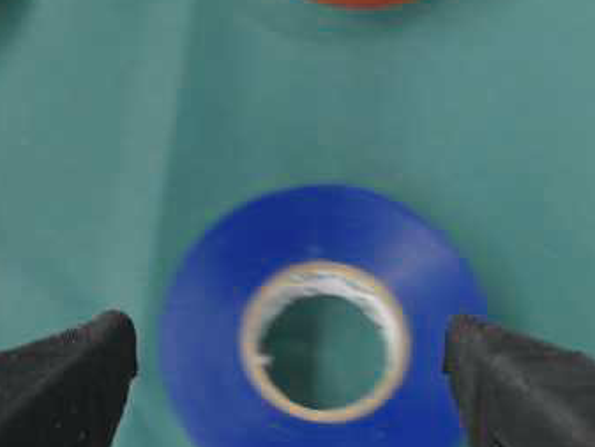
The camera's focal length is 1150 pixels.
the blue roll at (322, 428) camera distance:
9.8 inches.
depth reading for the point at (101, 174):
11.4 inches.
viewer distance to the point at (78, 152):
11.5 inches.
depth reading for the point at (500, 394):
5.0 inches.
the point at (345, 292) observed depth:
10.7 inches.
the point at (415, 7) distance to camera:
12.0 inches.
